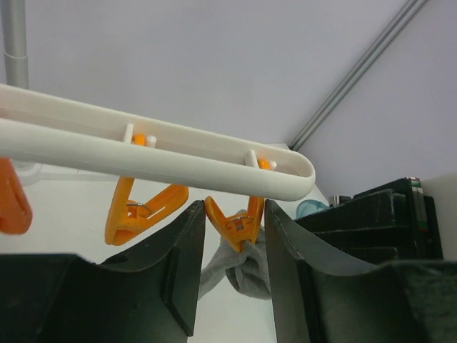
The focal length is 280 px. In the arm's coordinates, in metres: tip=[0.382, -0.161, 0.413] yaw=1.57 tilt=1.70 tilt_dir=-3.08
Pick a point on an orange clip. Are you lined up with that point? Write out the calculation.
Orange clip: pixel (239, 225)
Spot straight below the gripper: (233, 207)
Offset right in the picture ~ 0.007 m
Offset up in the picture ~ -0.004 m
Picture right, in the arm's axes = (cos(yaw), sin(yaw)) = (cos(1.57), sin(1.57)) = (0.001, 1.000)
Picture up, in the arm's axes = (-sin(yaw), cos(yaw)) = (-1.000, 0.001)
Move = offset right * picture right + offset up * picture up = 0.007 * (0.001, 1.000) + (-0.004) * (-1.000, 0.001) = (0.004, 0.007) m
Target = tip + move = (0.382, -0.161) + (0.004, 0.007) = (0.386, -0.154) m
Distance to move = sqrt(0.004**2 + 0.007**2) = 0.008 m
Lined up (within 0.02 m)? 0.008 < 0.02, so yes
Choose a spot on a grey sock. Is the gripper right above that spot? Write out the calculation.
Grey sock: pixel (250, 275)
Spot straight below the gripper: (233, 207)
Offset right in the picture ~ 0.032 m
Offset up in the picture ~ -0.009 m
Picture right, in the arm's axes = (cos(yaw), sin(yaw)) = (cos(1.57), sin(1.57)) = (0.001, 1.000)
Picture up, in the arm's axes = (-sin(yaw), cos(yaw)) = (-1.000, 0.001)
Move = offset right * picture right + offset up * picture up = 0.032 * (0.001, 1.000) + (-0.009) * (-1.000, 0.001) = (0.009, 0.032) m
Target = tip + move = (0.382, -0.161) + (0.009, 0.032) = (0.391, -0.129) m
Distance to move = sqrt(0.009**2 + 0.032**2) = 0.033 m
Lined up (within 0.02 m)? 0.033 >= 0.02, so no
